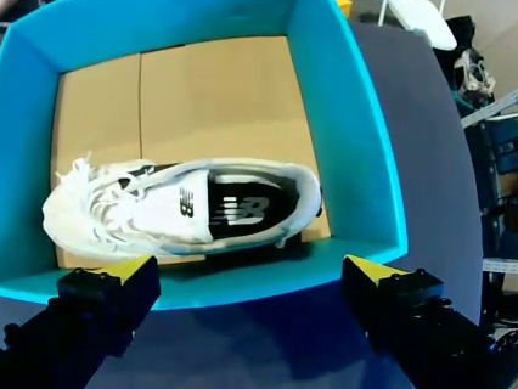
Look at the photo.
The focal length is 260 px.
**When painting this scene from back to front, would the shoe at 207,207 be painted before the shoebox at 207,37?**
No

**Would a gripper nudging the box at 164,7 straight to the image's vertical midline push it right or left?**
Right

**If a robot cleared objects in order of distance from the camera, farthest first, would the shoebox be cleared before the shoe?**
Yes

